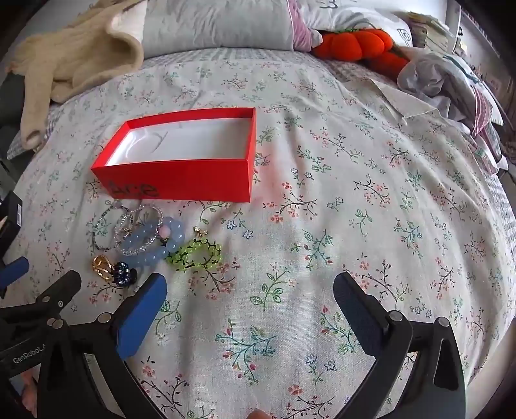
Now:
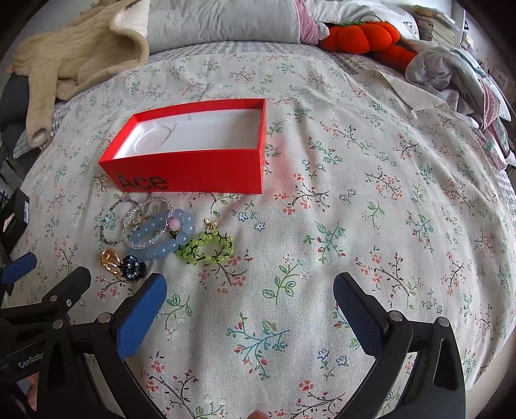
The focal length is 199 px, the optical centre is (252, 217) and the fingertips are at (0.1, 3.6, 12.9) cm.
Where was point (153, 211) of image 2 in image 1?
[143, 218]
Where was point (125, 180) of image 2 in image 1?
[116, 187]
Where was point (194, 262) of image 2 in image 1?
[184, 269]
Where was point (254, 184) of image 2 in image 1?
[243, 193]
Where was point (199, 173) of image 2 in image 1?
[189, 182]
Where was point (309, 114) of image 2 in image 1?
[299, 122]
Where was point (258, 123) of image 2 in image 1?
[247, 132]
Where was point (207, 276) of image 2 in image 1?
[196, 282]
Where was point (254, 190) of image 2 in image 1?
[242, 199]
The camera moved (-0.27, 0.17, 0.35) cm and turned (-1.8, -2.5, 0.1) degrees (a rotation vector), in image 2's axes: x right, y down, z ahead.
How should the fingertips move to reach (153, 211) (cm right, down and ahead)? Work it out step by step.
In image 1: (143, 218)
Lens distortion: too large to triangulate
Depth ≈ 19.5 cm
Right of the camera ≈ -10.6 cm
Down from the camera ≈ -0.7 cm
Offset = (right, down, depth) - fingertips = (-10.6, -0.7, 19.5) - (0.1, 3.6, 12.9) = (-10.7, -4.3, 6.6) cm
Between the fingers? no
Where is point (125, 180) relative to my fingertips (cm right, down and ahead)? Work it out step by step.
In image 1: (116, 187)
Lens distortion: too large to triangulate
Depth ≈ 19.0 cm
Right of the camera ≈ -14.4 cm
Down from the camera ≈ -4.2 cm
Offset = (right, down, depth) - fingertips = (-14.4, -4.2, 19.0) - (0.1, 3.6, 12.9) = (-14.5, -7.8, 6.1) cm
Between the fingers? no
